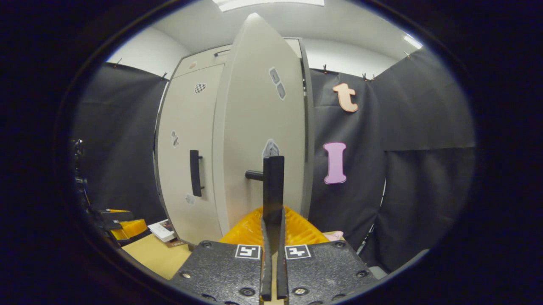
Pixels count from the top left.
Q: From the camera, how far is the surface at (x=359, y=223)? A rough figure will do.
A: 33 inches
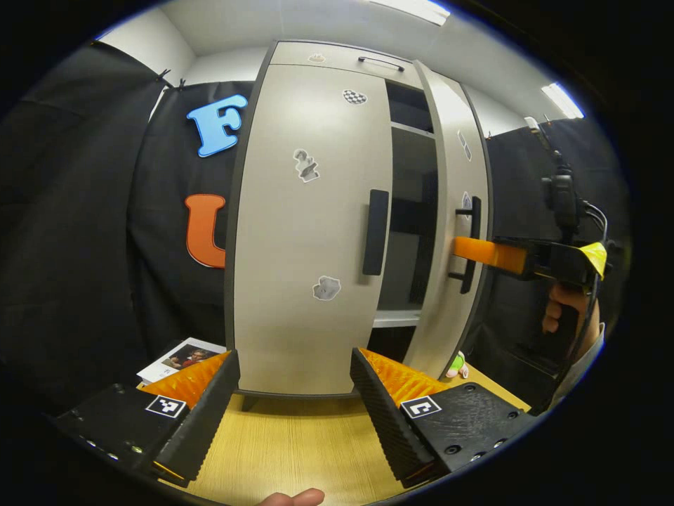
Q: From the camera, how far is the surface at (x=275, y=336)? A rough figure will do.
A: 13 inches
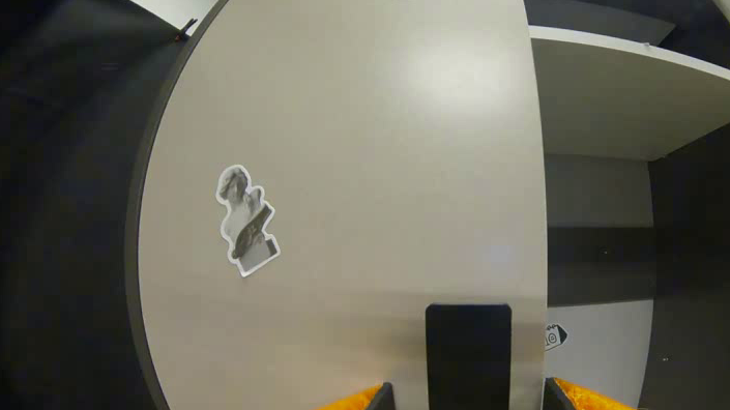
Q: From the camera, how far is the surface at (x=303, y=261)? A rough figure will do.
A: 6 inches
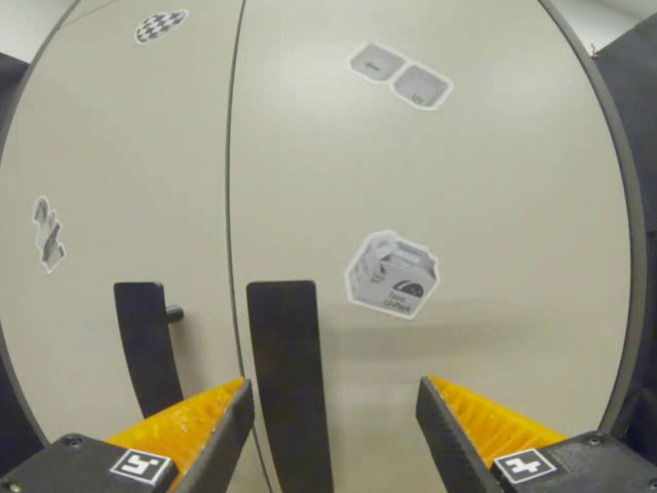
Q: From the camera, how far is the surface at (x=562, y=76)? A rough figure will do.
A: 6 inches
